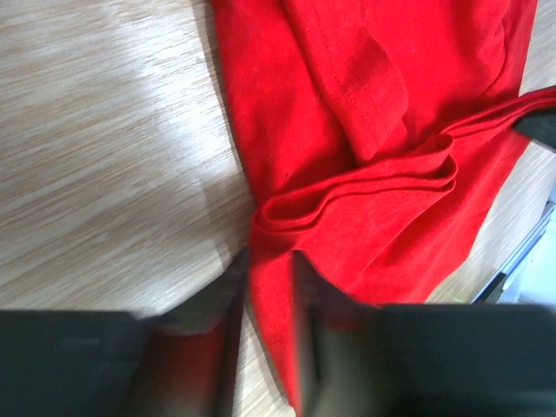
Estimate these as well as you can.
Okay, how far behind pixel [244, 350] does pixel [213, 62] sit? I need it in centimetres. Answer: 3
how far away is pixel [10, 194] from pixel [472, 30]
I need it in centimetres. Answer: 22
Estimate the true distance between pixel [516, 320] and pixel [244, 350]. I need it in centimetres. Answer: 7
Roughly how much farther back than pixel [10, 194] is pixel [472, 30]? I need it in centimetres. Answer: 8
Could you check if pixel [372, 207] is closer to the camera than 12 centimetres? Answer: No
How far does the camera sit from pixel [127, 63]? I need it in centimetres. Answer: 10
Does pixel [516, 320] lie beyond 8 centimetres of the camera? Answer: No
